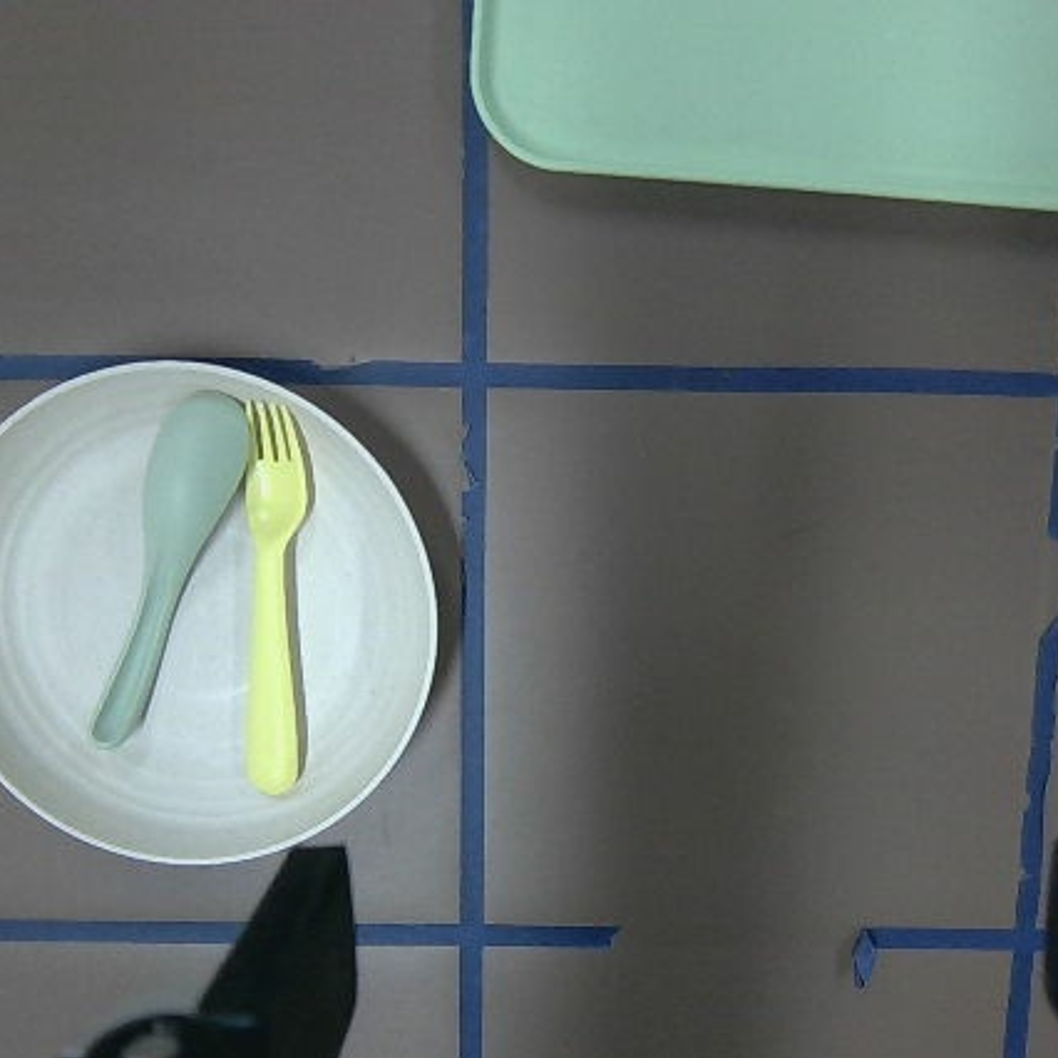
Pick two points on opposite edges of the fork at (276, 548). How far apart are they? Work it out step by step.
Physical span ~ 15.8 cm
Endpoints: (276, 403), (276, 793)
Span in pixels = 793 - 403 = 390 px
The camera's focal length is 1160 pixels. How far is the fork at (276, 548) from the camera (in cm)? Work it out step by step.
Depth = focal length * physical span / span in pixels = 1160 * 15.8 / 390 = 47.0 cm
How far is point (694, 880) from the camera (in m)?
0.50
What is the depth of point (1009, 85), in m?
0.44
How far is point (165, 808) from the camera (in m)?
0.49
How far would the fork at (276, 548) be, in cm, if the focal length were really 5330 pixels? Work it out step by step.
Depth = focal length * physical span / span in pixels = 5330 * 15.8 / 390 = 215.9 cm
